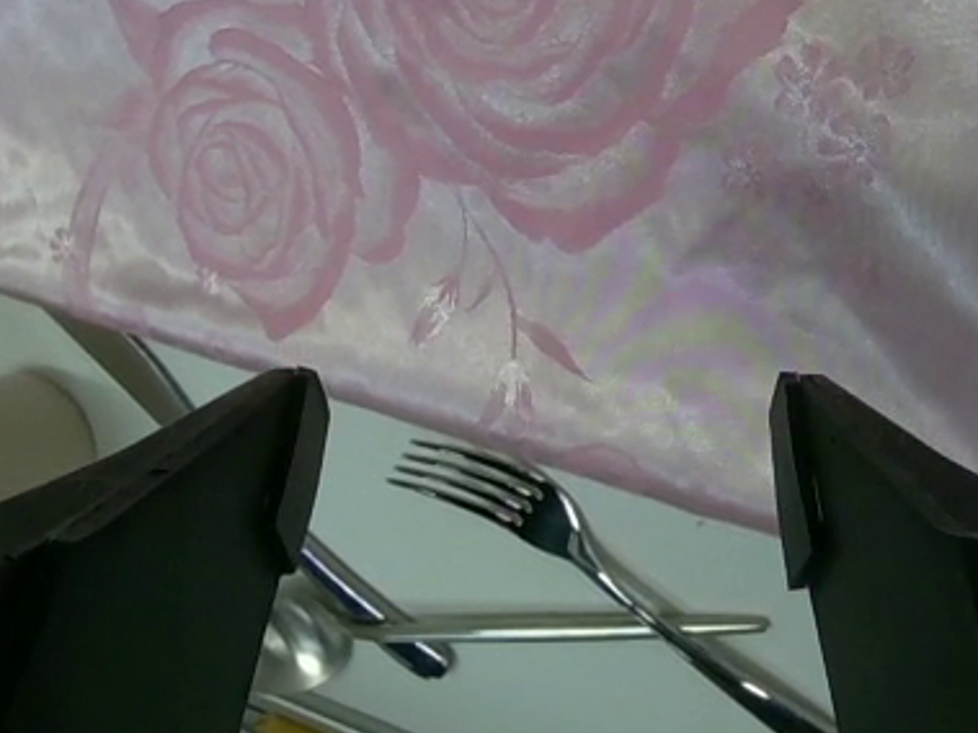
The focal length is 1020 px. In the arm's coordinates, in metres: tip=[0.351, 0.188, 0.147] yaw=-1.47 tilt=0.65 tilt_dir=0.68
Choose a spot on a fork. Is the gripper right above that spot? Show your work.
Fork: at (517, 496)
Going straight down, the gripper lands at: (751, 187)
Offset right in the image ≈ -0.072 m
Offset up in the image ≈ -0.111 m
Image right, in the arm's axes = (cos(yaw), sin(yaw)) = (cos(-1.47), sin(-1.47)) = (0.101, -0.995)
Image up, in the arm's axes = (-sin(yaw), cos(yaw)) = (0.995, 0.101)
Move = offset right × image right + offset up × image up = -0.072 × (0.101, -0.995) + (-0.111) × (0.995, 0.101) = (-0.118, 0.060) m
Target = tip + move = (0.351, 0.188) + (-0.118, 0.060) = (0.233, 0.248) m
Length of the move = √((-0.118)² + 0.060²) = 0.132 m
Lined up (within 0.02 m)? 0.132 ≥ 0.02, so no
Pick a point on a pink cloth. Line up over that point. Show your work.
Pink cloth: at (556, 50)
Going straight down, the gripper lands at: (751, 187)
Offset right in the image ≈ -0.052 m
Offset up in the image ≈ 0.031 m
Image right, in the arm's axes = (cos(yaw), sin(yaw)) = (cos(-1.47), sin(-1.47)) = (0.101, -0.995)
Image up, in the arm's axes = (-sin(yaw), cos(yaw)) = (0.995, 0.101)
Move = offset right × image right + offset up × image up = -0.052 × (0.101, -0.995) + 0.031 × (0.995, 0.101) = (0.026, 0.055) m
Target = tip + move = (0.351, 0.188) + (0.026, 0.055) = (0.377, 0.243) m
Length of the move = √(0.026² + 0.055²) = 0.061 m
Lined up before moving (within 0.02 m)? 0.061 ≥ 0.02, so no
